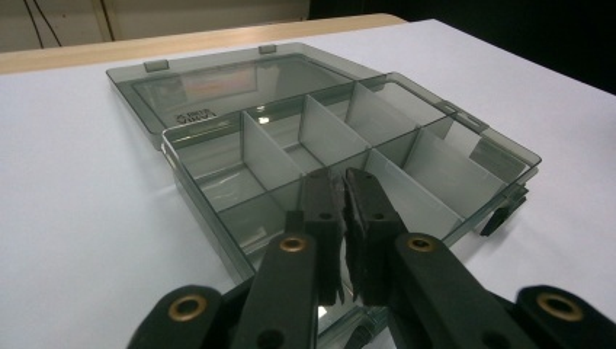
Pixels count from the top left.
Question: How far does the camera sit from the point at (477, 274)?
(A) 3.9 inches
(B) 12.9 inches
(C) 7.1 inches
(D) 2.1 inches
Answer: (C)

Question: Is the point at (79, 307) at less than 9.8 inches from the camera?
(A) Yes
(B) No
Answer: (A)

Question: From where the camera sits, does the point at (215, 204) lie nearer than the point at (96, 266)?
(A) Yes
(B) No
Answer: (B)

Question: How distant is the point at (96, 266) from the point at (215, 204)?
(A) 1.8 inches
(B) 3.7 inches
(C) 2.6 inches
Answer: (C)

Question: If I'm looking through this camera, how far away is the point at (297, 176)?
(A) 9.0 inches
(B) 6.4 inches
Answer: (B)

